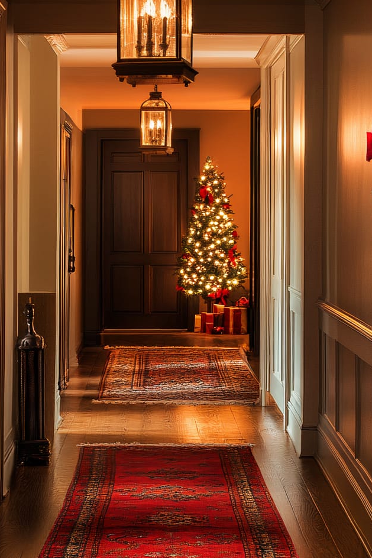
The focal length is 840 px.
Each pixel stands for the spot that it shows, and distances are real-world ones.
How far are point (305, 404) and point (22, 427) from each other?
69.0 inches

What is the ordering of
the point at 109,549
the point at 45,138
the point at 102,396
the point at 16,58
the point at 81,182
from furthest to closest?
1. the point at 81,182
2. the point at 102,396
3. the point at 45,138
4. the point at 16,58
5. the point at 109,549

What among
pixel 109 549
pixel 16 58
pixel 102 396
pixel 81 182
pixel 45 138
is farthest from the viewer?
pixel 81 182

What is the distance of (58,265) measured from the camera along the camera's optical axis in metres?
6.78

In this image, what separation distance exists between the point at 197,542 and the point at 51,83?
345 centimetres

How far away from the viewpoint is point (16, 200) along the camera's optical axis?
16.0 ft

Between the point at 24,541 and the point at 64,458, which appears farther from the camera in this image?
the point at 64,458

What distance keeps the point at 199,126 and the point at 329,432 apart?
6.97m

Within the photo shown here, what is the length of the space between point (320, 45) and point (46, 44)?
6.42 feet

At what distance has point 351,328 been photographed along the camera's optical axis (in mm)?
4268

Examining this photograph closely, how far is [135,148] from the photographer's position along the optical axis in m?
11.2

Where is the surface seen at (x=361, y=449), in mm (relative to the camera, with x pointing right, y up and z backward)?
(848, -826, -4128)

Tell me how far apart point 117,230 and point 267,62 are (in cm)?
482

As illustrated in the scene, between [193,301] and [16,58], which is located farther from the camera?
[193,301]

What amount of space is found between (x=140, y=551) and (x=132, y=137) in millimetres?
8086

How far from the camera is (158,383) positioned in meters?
7.74

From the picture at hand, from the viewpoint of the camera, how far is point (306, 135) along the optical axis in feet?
17.1

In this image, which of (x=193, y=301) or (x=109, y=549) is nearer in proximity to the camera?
(x=109, y=549)

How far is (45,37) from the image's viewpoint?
18.9ft

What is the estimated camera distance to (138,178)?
37.1 ft

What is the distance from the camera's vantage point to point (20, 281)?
5.81 meters

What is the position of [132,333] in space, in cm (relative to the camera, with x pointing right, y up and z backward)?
(-70, -72, -1115)

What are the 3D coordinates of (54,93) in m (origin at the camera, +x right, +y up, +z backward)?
(-0.93, 1.32, -5.94)
